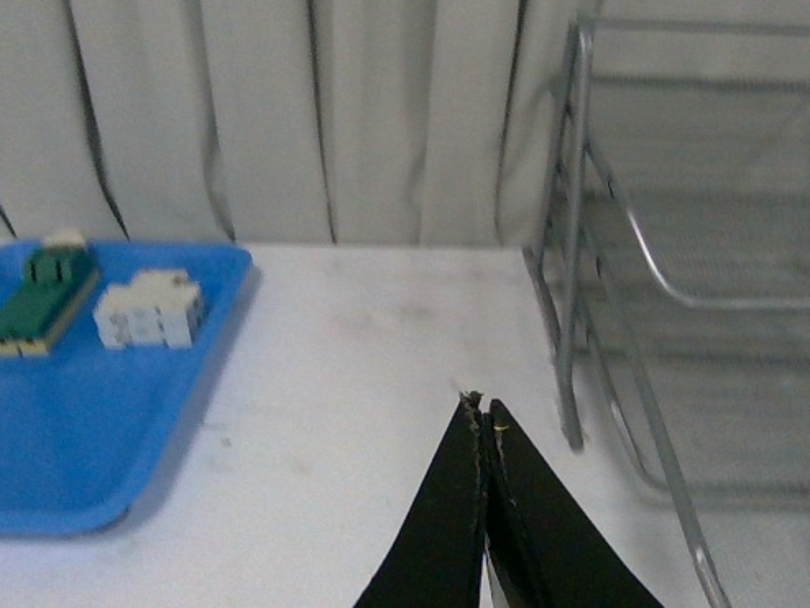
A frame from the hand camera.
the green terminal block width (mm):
52
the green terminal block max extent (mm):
110
